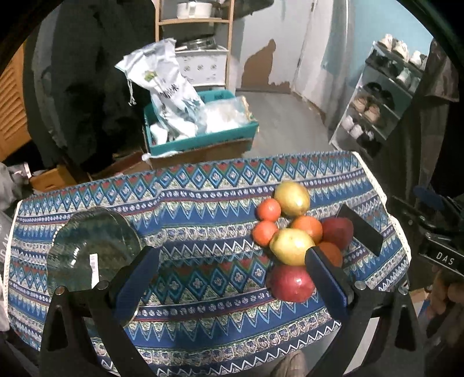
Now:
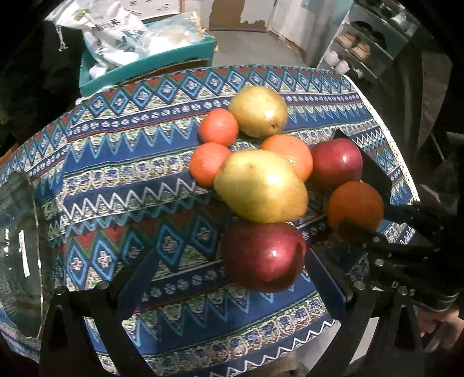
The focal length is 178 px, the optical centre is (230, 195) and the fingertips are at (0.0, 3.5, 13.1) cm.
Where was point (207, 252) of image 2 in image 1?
[259, 282]
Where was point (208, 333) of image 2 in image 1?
[256, 330]
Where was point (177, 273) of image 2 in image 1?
[242, 294]
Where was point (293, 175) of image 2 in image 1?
[311, 242]
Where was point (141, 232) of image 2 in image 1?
[222, 269]
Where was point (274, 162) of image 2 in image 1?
[302, 236]
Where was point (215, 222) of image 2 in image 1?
[264, 266]
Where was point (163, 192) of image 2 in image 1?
[235, 247]
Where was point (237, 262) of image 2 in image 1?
[277, 287]
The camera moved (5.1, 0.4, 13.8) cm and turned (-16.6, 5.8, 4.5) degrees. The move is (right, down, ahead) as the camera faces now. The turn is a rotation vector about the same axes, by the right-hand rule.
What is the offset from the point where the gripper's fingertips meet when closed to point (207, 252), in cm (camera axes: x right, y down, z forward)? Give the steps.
Same point in image 1: (259, 282)
Lens distortion: too large to triangulate
Depth by eye ≈ 16.9 cm
Right of the camera ≈ -2.3 cm
Down from the camera ≈ 5.6 cm
From the fingertips = (right, down, depth) − fingertips = (-2.3, 5.6, 16.9) − (0.0, 3.5, 13.1) = (-2.3, 2.1, 3.8) cm
Is that point where the fingertips would close? no
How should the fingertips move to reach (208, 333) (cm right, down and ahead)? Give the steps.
Same point in image 1: (256, 330)
Lens distortion: too large to triangulate
Depth by eye ≈ 13.2 cm
Right of the camera ≈ -2.2 cm
Down from the camera ≈ 13.2 cm
From the fingertips = (right, down, depth) − fingertips = (-2.2, 13.2, 13.2) − (0.0, 3.5, 13.1) = (-2.2, 9.7, 0.1) cm
Is that point where the fingertips would close? no
